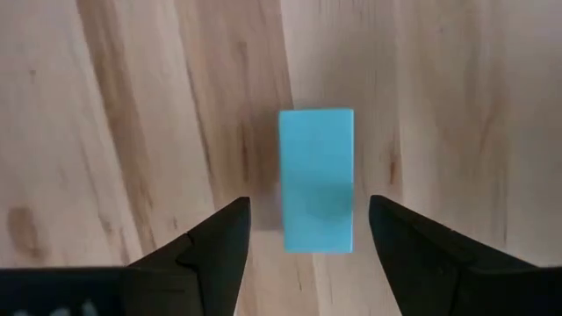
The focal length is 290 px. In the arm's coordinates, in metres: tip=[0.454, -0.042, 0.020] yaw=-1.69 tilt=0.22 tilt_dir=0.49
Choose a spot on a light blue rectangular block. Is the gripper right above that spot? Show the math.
Light blue rectangular block: at (317, 179)
Where the gripper would land: (314, 199)
Offset right in the image ≈ 0.001 m
Offset up in the image ≈ 0.009 m
Image right, in the arm's axes = (cos(yaw), sin(yaw)) = (cos(-1.69), sin(-1.69)) = (-0.119, -0.993)
Image up, in the arm's axes = (-sin(yaw), cos(yaw)) = (0.993, -0.119)
Move = offset right × image right + offset up × image up = 0.001 × (-0.119, -0.993) + 0.009 × (0.993, -0.119) = (0.009, -0.002) m
New position = tip + move = (0.454, -0.042) + (0.009, -0.002) = (0.463, -0.044) m
Distance to move = √(0.009² + (-0.002)²) = 0.009 m
Lined up (within 0.02 m)? 0.009 < 0.02, so yes
